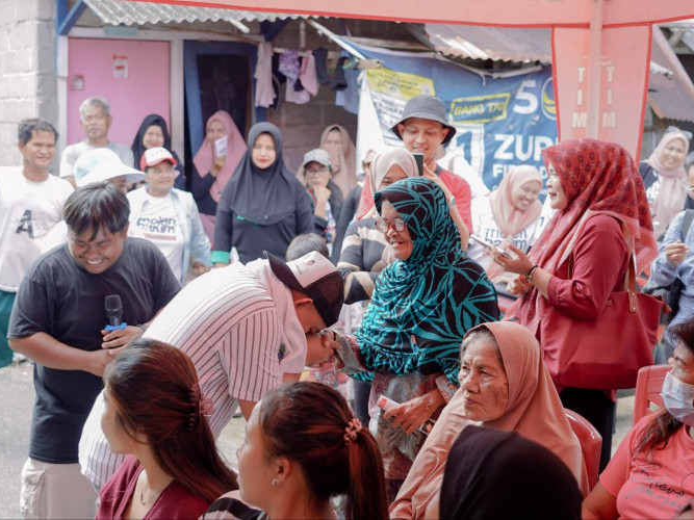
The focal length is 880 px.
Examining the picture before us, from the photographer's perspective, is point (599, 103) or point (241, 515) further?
point (599, 103)

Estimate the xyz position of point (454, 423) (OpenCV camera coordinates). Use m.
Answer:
(0.33, 0.51, 2.71)

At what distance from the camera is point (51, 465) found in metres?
3.43

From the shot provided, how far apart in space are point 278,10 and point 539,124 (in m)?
4.55

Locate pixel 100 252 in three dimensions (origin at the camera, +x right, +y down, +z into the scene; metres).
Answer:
(-0.93, -0.03, 3.30)

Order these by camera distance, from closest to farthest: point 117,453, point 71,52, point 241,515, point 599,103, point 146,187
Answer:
point 241,515 → point 117,453 → point 599,103 → point 146,187 → point 71,52

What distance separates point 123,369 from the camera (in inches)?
90.6

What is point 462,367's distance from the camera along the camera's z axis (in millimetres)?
2672

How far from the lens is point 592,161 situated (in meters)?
3.49

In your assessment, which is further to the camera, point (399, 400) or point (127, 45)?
point (127, 45)

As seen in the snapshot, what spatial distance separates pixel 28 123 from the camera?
549 cm

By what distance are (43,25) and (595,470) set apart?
6.36 meters

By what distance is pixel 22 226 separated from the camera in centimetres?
536

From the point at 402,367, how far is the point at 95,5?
5.10 m

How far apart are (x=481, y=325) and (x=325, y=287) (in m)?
0.51

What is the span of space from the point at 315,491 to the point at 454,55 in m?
6.60

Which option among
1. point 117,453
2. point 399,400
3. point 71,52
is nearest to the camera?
point 117,453

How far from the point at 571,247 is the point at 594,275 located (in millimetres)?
156

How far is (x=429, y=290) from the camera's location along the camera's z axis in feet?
9.97

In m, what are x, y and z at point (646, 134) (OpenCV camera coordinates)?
(3.30, -1.38, 9.66)

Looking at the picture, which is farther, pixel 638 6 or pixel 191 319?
pixel 638 6

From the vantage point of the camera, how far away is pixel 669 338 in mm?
3020

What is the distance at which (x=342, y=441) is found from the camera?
192 centimetres
